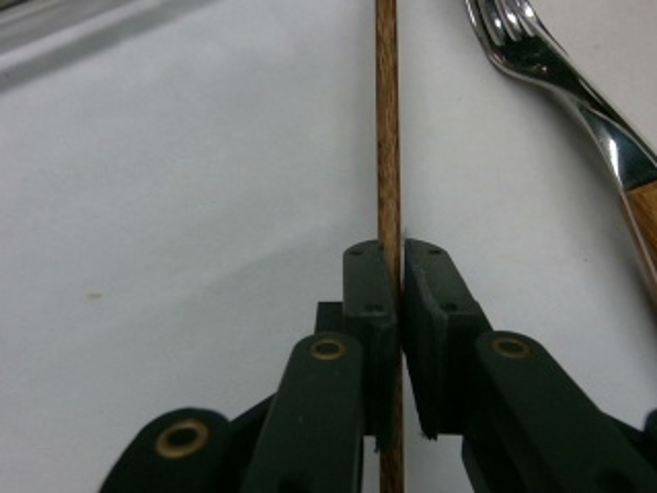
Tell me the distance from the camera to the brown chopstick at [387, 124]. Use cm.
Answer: ~10.2 centimetres
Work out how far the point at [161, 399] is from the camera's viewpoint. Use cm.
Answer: ~11.5 centimetres
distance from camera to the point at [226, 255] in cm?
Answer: ~12.6 centimetres
